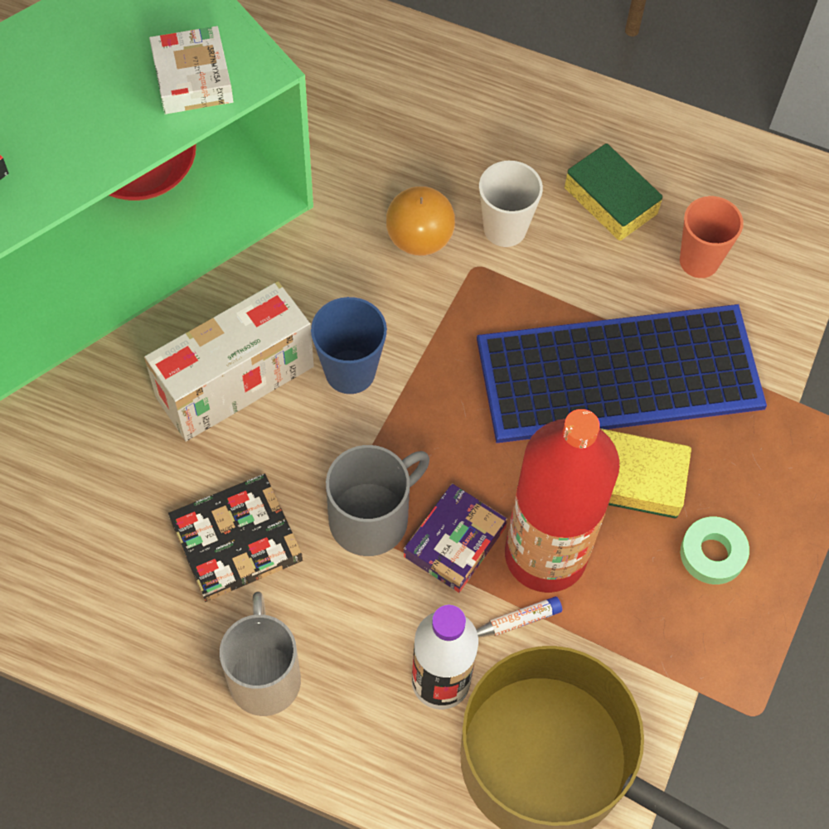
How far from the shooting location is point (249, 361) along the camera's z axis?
159.6 cm

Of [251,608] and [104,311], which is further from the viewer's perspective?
[104,311]

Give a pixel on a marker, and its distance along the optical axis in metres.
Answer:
(521,618), 1.558 metres

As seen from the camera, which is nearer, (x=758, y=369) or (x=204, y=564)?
(x=204, y=564)

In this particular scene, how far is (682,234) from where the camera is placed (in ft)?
5.65

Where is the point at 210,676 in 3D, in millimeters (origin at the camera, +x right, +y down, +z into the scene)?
(-206, 264, 1542)

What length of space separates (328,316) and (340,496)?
0.19 metres

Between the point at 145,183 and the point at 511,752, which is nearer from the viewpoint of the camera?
the point at 511,752

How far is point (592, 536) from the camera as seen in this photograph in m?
1.48

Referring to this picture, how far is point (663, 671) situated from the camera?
155.5cm

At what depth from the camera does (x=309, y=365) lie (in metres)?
1.69

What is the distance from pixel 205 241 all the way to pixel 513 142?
39.1cm

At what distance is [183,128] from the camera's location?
5.059ft

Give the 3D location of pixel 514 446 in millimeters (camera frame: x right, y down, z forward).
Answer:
(109, 35, 1662)

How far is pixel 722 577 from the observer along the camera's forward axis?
5.186 feet

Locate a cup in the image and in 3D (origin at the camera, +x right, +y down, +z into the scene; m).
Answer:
(508, 195), at (0.109, -0.253, 1.768)

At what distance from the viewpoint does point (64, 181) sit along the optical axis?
4.954ft

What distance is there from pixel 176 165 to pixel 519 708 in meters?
0.75

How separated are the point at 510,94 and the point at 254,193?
1.122 feet
